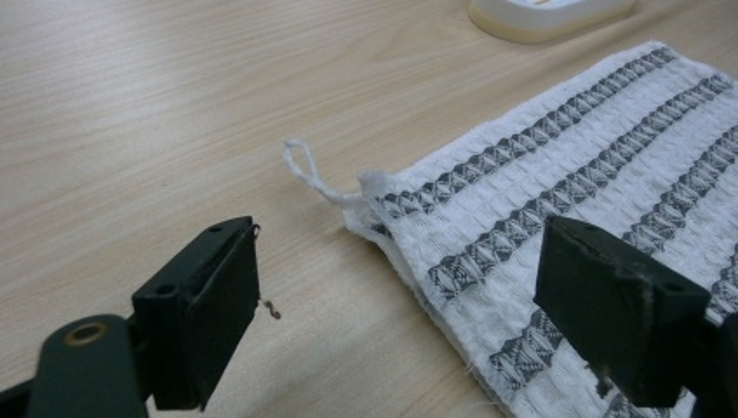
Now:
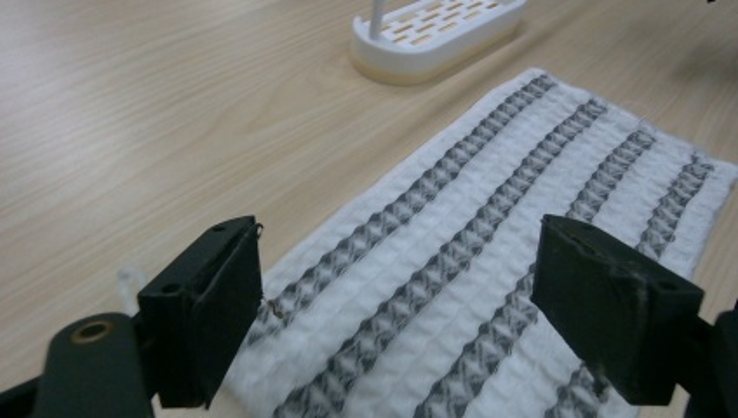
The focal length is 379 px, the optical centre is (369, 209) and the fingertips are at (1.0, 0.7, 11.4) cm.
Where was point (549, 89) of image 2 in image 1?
[670, 61]
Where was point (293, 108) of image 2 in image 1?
[416, 47]
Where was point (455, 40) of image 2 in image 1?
[578, 4]
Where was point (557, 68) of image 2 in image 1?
[679, 45]
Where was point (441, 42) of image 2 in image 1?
[564, 4]
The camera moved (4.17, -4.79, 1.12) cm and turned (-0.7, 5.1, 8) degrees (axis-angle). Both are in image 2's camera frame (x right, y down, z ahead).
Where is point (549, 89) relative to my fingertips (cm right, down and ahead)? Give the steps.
Match in image 1: (670, 61)
Lens distortion: small
With the camera's turn undone = (670, 61) rotated by (0.7, -5.1, -8) degrees = (598, 29)
Parallax in y = 29 - 89 = -60 px
Pixels from centre = 29 - 209 = -180 px
Depth = (focal length * move down - pixels from centre * move ahead) / parallax = (379 * (-4.79) - (-180) * 1.12) / (-60) = (-1815.41 - (-201.6)) / (-60) = -1613.81 / (-60) = 26.9 cm
Right of the camera = (x - centre x) * depth / focal length = (549 - 369) * 26.9 / 379 = 12.8 cm
Down from the camera = (y - centre y) * depth / focal length = (89 - 209) * 26.9 / 379 = -8.5 cm
From the fingertips = (right, down, depth) - fingertips = (12.8, -8.5, 26.9) - (1.0, 0.7, 11.4) = (11.8, -9.2, 15.5) cm
Between the fingers? no
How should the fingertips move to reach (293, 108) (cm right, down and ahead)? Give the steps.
Match in image 1: (416, 47)
Lens distortion: small
With the camera's turn undone = (416, 47) rotated by (0.7, -5.1, -8) degrees = (359, 40)
Parallax in y = 40 - 108 = -68 px
Pixels from centre = 40 - 209 = -169 px
Depth = (focal length * move down - pixels from centre * move ahead) / parallax = (379 * (-4.79) - (-169) * 1.12) / (-68) = (-1815.41 - (-189.28)) / (-68) = -1626.13 / (-68) = 23.9 cm
Right of the camera = (x - centre x) * depth / focal length = (293 - 369) * 23.9 / 379 = -4.8 cm
Down from the camera = (y - centre y) * depth / focal length = (108 - 209) * 23.9 / 379 = -6.4 cm
From the fingertips = (right, down, depth) - fingertips = (-4.8, -6.4, 23.9) - (1.0, 0.7, 11.4) = (-5.8, -7.1, 12.5) cm
Between the fingers? no
